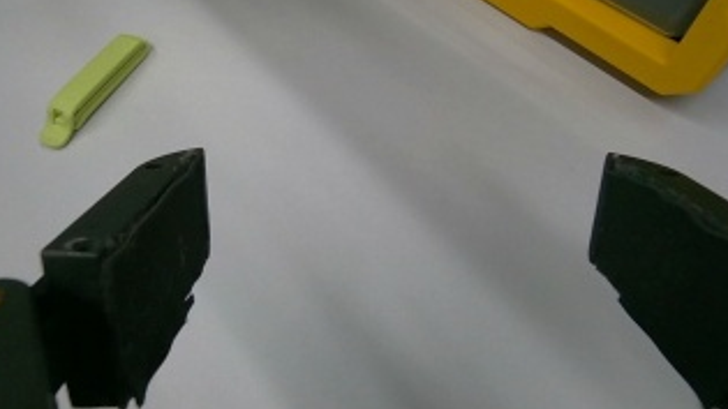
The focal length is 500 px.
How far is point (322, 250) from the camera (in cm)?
18.6
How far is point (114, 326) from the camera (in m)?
0.06
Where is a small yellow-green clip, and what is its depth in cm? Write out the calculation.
Pixel: (93, 84)
Endpoints: (41, 141), (136, 37)
Size in the image = √((136 − 41)² + (141 − 37)²) = 141 px
Physical size ≈ 6.5 cm
Distance from the camera = focal length × physical size / size in the image = 500 × 6.5 / 141 = 23.0 cm
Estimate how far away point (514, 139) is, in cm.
21.4
